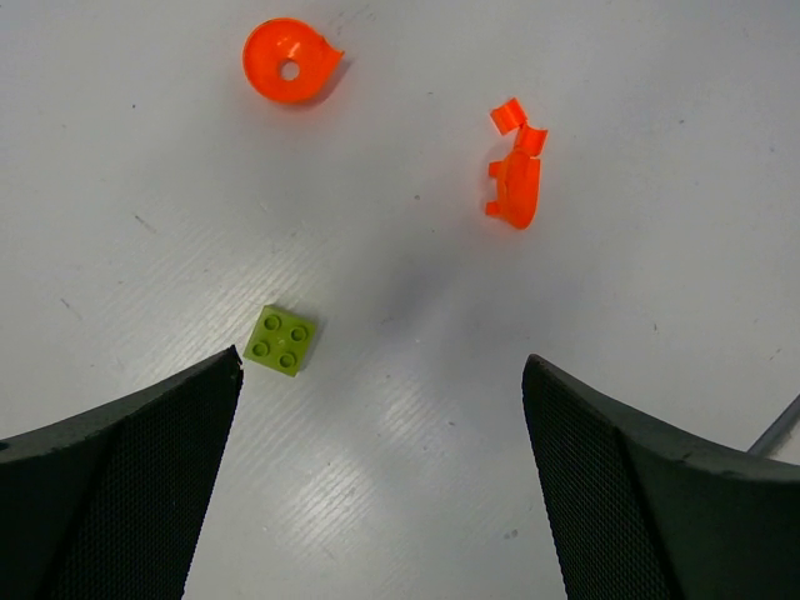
How far away is the lime-green studded brick from the hand's fingertips?
Options: 14.0 cm | 22.2 cm
-> 14.0 cm
